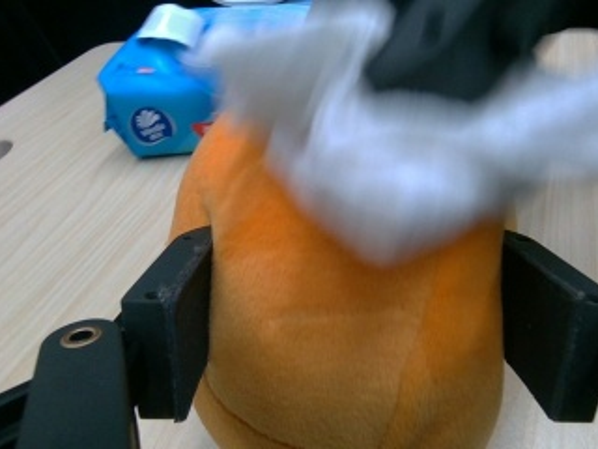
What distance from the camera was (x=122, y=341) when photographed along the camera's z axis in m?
0.063

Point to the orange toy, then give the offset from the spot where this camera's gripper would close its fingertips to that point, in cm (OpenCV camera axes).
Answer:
[339,328], offset (-0.7, 1.0, -4.3)

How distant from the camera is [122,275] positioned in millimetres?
241

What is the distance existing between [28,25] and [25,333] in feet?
5.008

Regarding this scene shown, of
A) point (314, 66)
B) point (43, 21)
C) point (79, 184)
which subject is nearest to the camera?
point (314, 66)

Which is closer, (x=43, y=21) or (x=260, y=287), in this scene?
(x=260, y=287)

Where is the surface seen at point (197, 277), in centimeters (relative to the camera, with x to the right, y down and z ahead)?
(-1.9, 1.0, 7.6)

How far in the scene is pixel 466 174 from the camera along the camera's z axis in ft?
0.189

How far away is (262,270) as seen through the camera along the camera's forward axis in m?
0.074

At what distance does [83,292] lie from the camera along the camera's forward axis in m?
0.237

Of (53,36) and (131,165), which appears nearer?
(131,165)

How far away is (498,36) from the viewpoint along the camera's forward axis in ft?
0.195

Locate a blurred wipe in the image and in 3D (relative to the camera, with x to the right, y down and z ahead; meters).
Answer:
(404, 176), at (0.015, -0.007, 0.057)

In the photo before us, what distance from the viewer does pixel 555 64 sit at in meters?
0.311

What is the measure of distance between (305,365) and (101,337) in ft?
0.109

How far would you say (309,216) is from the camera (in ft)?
0.231

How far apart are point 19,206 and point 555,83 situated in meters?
0.359

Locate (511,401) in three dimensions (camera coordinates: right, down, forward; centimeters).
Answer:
(8.2, 6.8, 15.2)

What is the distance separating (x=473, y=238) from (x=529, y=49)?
32mm
